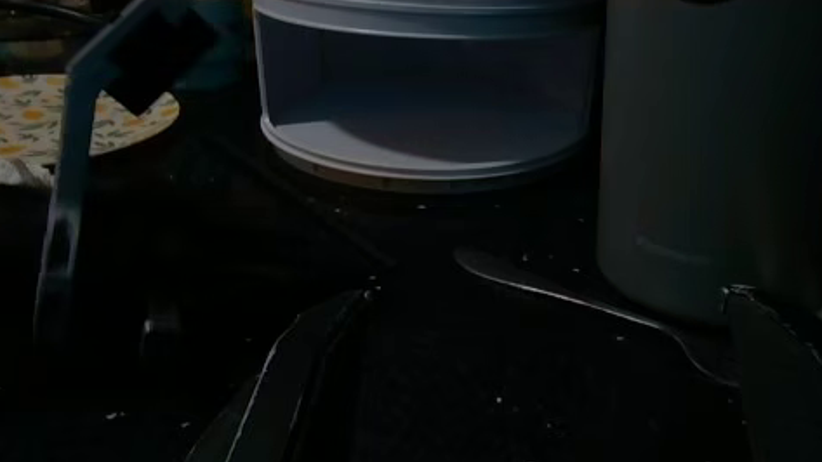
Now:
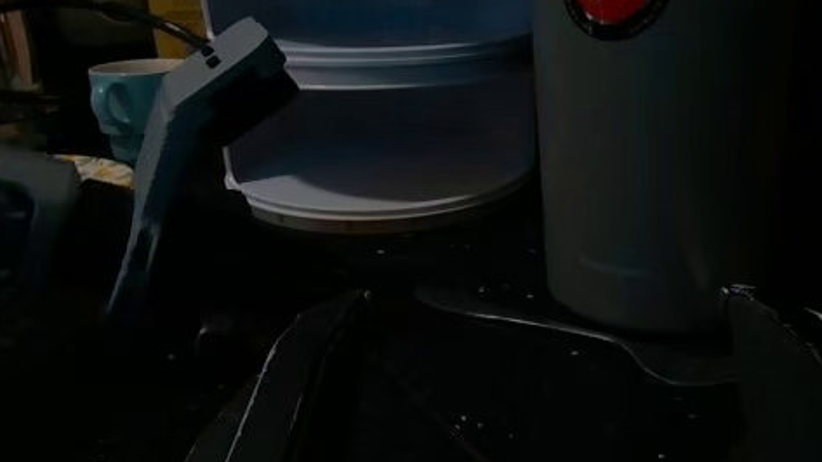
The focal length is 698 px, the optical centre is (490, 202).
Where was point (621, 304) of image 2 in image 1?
[675, 291]
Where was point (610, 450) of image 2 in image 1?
[654, 451]
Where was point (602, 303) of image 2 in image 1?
[654, 287]
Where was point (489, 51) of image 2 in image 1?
[553, 2]
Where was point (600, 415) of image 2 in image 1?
[644, 411]
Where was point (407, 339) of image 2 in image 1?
[444, 306]
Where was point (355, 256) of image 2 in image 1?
[394, 209]
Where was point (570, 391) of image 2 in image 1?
[614, 381]
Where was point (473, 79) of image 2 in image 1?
[534, 31]
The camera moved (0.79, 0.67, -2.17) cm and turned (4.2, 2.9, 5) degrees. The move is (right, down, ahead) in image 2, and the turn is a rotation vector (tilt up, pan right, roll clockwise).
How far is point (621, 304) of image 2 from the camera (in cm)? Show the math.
Same point in image 1: (675, 291)
Lens distortion: small
With the camera's turn undone = (675, 291) rotated by (-4.2, -2.9, -5) degrees = (649, 327)
Shift in x = 649 - 621 = 28 px
Pixels from centre = 649 - 490 = 159 px
Depth = (focal length * move right - pixels from centre * move ahead) / shift = (698 * 0.79 - 159 * (-2.17)) / 28 = (551.42 - (-345.03)) / 28 = 896.45 / 28 = 32.0 cm
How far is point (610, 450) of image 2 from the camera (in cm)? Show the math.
Same point in image 1: (654, 451)
Lens distortion: small
With the camera's turn undone = (654, 451) rotated by (-4.2, -2.9, -5) degrees = (645, 493)
Shift in y = 493 - 450 = 43 px
Pixels from centre = 493 - 202 = 291 px
Depth = (focal length * move down - pixels from centre * move ahead) / shift = (698 * 0.67 - 291 * (-2.17)) / 43 = (467.66 - (-631.47)) / 43 = 1099.13 / 43 = 25.6 cm
